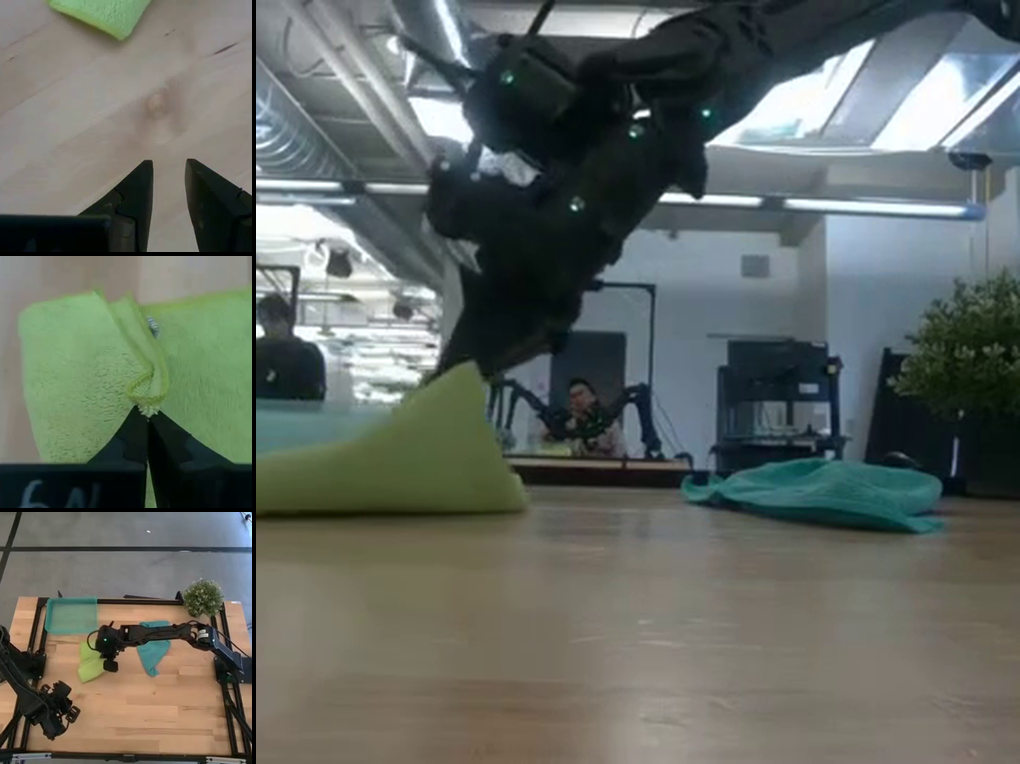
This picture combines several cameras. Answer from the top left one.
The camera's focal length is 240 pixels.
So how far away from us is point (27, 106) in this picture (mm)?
About 190 mm

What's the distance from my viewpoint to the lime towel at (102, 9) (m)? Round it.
About 0.19 m

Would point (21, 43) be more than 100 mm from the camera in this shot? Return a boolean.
True

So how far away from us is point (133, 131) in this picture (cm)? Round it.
About 19 cm

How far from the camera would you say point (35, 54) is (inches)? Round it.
About 8 in

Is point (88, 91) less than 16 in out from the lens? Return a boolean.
True

